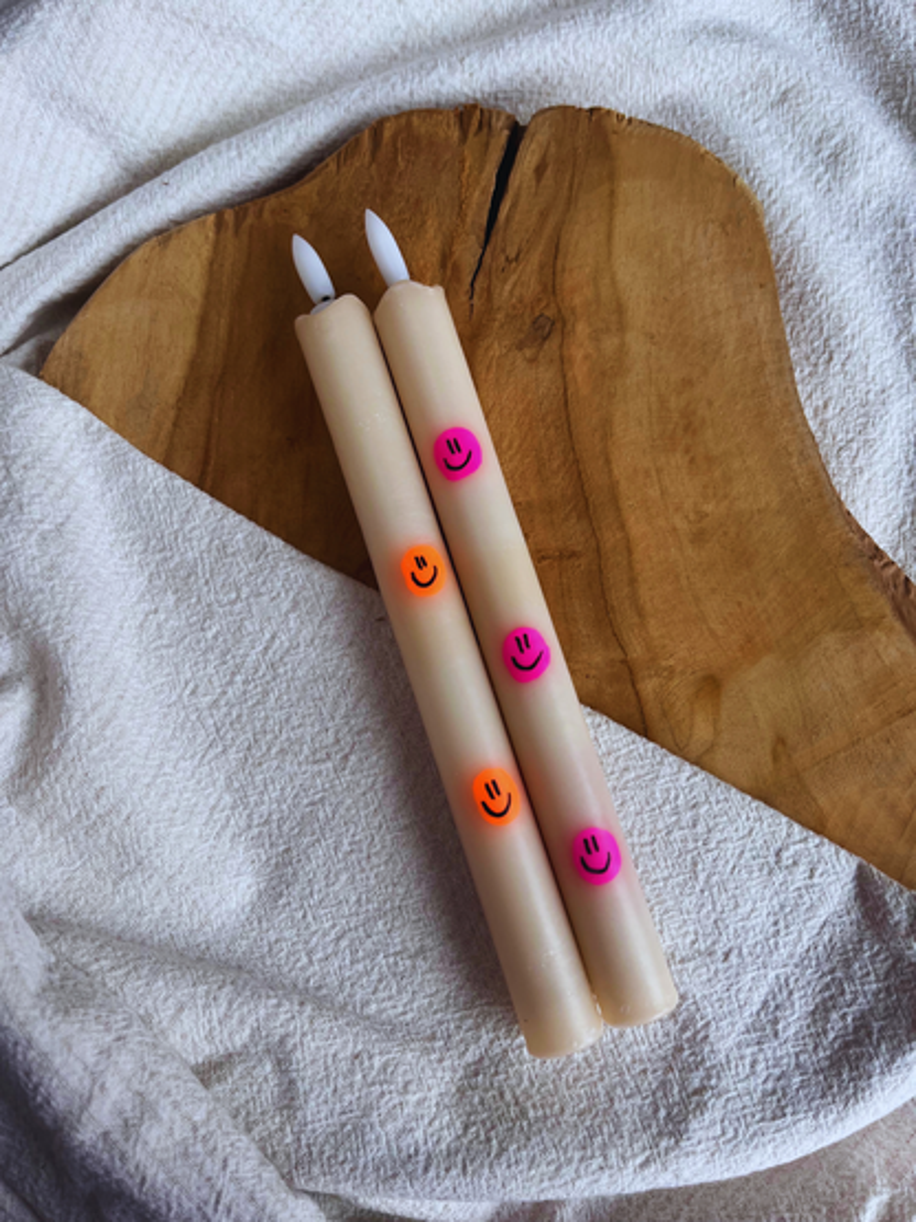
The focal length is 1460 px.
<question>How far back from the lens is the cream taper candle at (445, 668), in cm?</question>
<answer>41.9 centimeters</answer>
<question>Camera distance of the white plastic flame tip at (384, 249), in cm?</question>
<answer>43.8 centimeters</answer>
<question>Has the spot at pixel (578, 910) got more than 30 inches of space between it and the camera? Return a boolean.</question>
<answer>false</answer>
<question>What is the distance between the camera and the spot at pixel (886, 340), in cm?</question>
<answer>49.6 centimeters</answer>
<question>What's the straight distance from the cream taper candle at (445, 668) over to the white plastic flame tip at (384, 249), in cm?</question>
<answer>12.7 centimeters</answer>
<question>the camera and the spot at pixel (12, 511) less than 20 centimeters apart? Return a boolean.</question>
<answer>false</answer>
